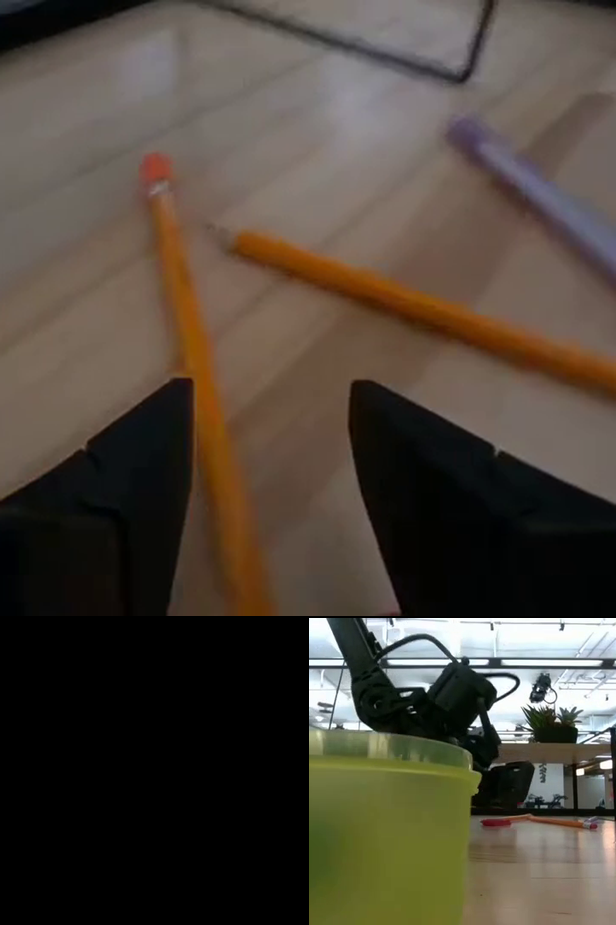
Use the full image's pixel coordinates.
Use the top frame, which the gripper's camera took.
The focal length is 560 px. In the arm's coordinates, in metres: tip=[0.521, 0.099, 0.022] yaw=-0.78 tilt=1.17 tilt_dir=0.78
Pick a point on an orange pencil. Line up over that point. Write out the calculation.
Orange pencil: at (192, 361)
Going straight down, the gripper lands at: (272, 469)
Gap right in the image ≈ -0.019 m
Gap up in the image ≈ 0.028 m
Image right, in the arm's axes = (cos(yaw), sin(yaw)) = (cos(-0.78), sin(-0.78)) = (0.711, -0.703)
Image up, in the arm's axes = (-sin(yaw), cos(yaw)) = (0.703, 0.711)
Move = gap right * image right + gap up * image up = -0.019 * (0.711, -0.703) + 0.028 * (0.703, 0.711) = (0.006, 0.033) m
Goal = tip + move = (0.521, 0.099) + (0.006, 0.033) = (0.527, 0.132) m
Length of the move = sqrt(0.006^2 + 0.033^2) = 0.034 m
Lined up already (within 0.02 m)? 0.034 >= 0.02, so no
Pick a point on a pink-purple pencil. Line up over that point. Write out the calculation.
Pink-purple pencil: at (601, 242)
Going straight down, the gripper lands at: (272, 469)
Gap right in the image ≈ 0.106 m
Gap up in the image ≈ 0.074 m
Image right, in the arm's axes = (cos(yaw), sin(yaw)) = (cos(-0.78), sin(-0.78)) = (0.711, -0.703)
Image up, in the arm's axes = (-sin(yaw), cos(yaw)) = (0.703, 0.711)
Move = gap right * image right + gap up * image up = 0.106 * (0.711, -0.703) + 0.074 * (0.703, 0.711) = (0.127, -0.022) m
Goal = tip + move = (0.521, 0.099) + (0.127, -0.022) = (0.648, 0.077) m
Length of the move = sqrt(0.127^2 + (-0.022)^2) = 0.129 m
Lined up already (within 0.02 m)? 0.129 >= 0.02, so no
